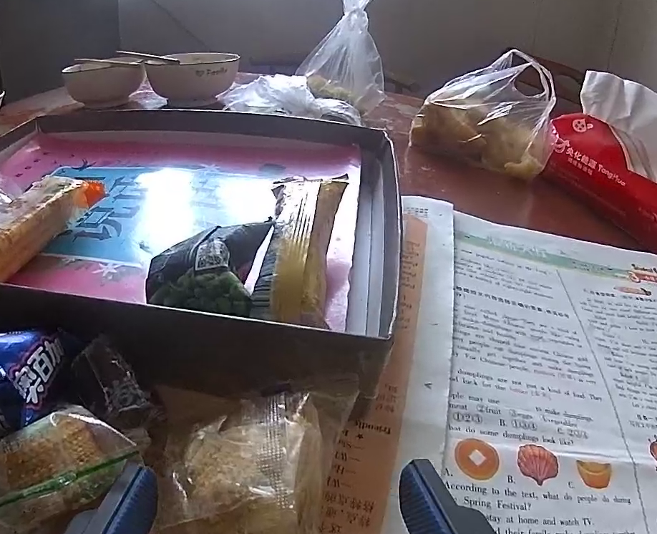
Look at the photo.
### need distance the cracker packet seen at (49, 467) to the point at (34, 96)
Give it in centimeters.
Around 75.9 centimeters, point to point.

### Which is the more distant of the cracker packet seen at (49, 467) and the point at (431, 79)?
The point at (431, 79) is farther.

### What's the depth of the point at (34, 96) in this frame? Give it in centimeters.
I'd estimate 59.8 centimeters.

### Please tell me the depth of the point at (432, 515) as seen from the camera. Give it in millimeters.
Maybe 86 millimeters.

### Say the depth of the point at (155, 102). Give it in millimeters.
Around 510 millimeters.

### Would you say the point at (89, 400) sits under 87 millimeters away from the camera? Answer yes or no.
No

